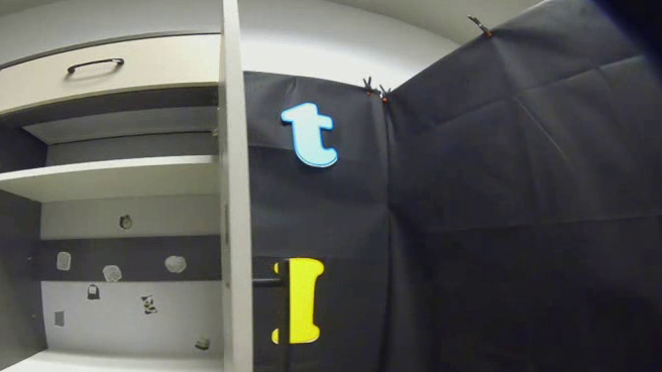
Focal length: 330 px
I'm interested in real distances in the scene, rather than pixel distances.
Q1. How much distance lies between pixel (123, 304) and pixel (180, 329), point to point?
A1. From pixel (123, 304) to pixel (180, 329) it is 15.2 centimeters.

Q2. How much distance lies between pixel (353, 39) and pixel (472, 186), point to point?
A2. From pixel (353, 39) to pixel (472, 186) it is 98.6 centimeters.

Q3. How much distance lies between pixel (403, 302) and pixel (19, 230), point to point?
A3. From pixel (403, 302) to pixel (19, 230) it is 111.2 centimeters.

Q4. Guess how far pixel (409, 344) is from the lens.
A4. The estimated depth of pixel (409, 344) from the camera is 90.8 centimeters.

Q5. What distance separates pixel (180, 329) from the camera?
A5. The depth of pixel (180, 329) is 60.7 centimeters.

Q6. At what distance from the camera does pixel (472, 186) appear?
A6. The depth at pixel (472, 186) is 87.1 centimeters.

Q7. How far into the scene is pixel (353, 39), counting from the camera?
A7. Pixel (353, 39) lies at roughly 142.4 centimeters from the camera.

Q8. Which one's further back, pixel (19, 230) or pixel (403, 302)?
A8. Of pixel (19, 230) and pixel (403, 302), the one with the larger depth is pixel (403, 302).

